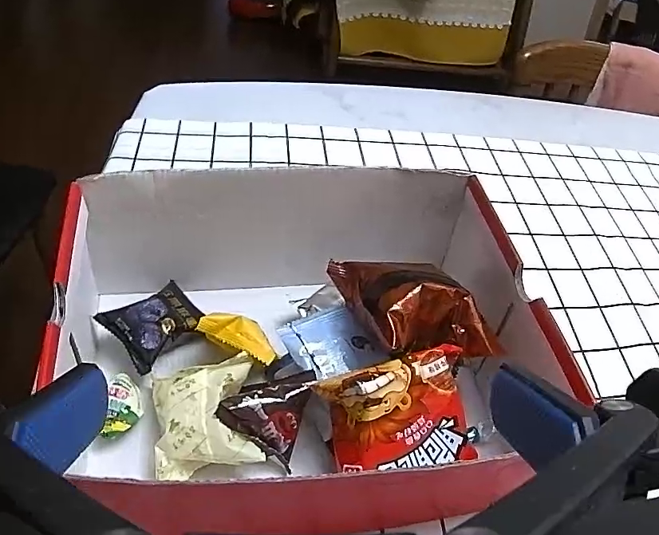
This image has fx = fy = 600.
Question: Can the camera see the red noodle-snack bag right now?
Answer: yes

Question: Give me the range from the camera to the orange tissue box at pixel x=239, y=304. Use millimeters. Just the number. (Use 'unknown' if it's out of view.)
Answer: unknown

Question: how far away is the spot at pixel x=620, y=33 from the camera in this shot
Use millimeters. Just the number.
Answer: 3156

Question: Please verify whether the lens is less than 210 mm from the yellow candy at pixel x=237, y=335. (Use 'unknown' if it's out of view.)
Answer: no

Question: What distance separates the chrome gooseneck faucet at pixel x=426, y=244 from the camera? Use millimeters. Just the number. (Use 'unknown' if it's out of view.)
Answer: unknown

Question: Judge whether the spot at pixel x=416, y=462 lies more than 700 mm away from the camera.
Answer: no

